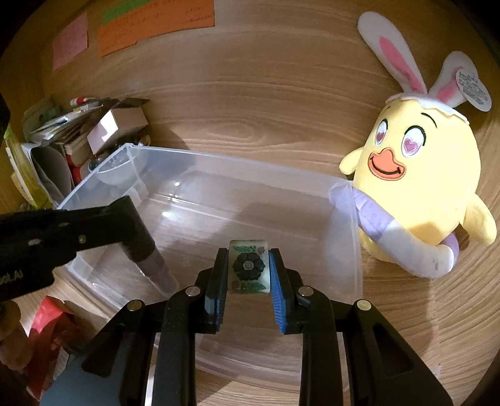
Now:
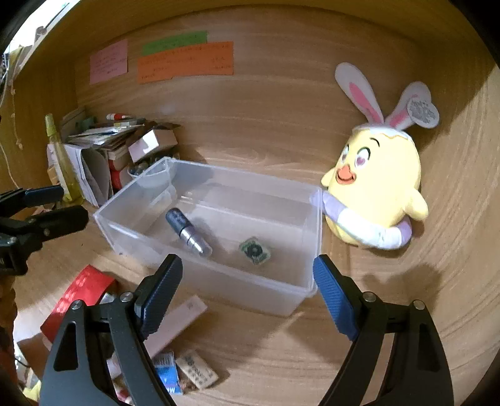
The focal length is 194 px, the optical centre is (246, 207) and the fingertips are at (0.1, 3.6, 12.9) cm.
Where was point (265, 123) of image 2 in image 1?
[261, 88]
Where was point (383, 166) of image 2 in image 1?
[441, 157]
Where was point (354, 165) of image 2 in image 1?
[401, 152]
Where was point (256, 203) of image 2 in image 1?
[252, 200]
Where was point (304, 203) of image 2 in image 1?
[320, 199]
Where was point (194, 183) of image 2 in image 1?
[170, 174]
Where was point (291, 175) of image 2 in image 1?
[299, 159]
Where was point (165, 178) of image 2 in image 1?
[131, 171]
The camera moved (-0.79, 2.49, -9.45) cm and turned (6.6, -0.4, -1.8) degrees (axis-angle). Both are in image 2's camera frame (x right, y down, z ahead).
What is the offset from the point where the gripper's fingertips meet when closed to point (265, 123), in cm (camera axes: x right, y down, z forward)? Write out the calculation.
Match in image 1: (261, 88)
Lens distortion: too large to triangulate
Depth by eye ≈ 31.6 cm
Right of the camera ≈ 3.3 cm
Down from the camera ≈ -14.7 cm
Offset = (right, down, depth) - fingertips = (3.3, -14.7, 31.6) - (0.1, 3.6, 12.9) = (3.2, -18.3, 18.7) cm
Would closing now pinch that exact spot? no
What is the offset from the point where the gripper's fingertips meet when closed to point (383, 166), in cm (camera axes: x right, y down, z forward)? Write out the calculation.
Match in image 1: (441, 157)
Lens distortion: too large to triangulate
Depth by eye ≈ 18.1 cm
Right of the camera ≈ 16.0 cm
Down from the camera ≈ -4.7 cm
Offset = (right, down, depth) - fingertips = (16.0, -4.7, 18.1) - (0.1, 3.6, 12.9) = (15.9, -8.3, 5.2) cm
Would closing now pinch that exact spot? no
